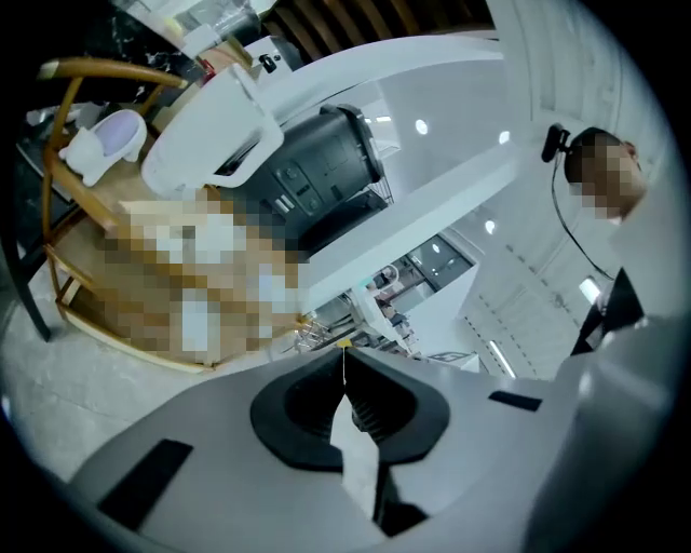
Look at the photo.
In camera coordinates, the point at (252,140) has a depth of 0.225 m.
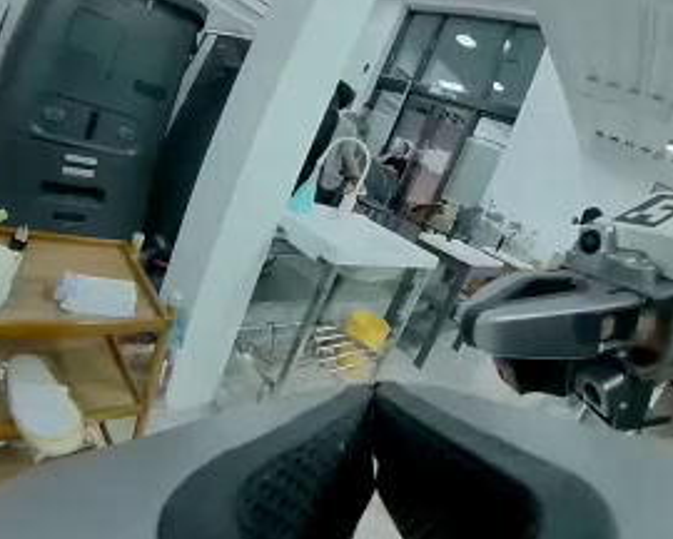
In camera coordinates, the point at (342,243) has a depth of 1.196 m.
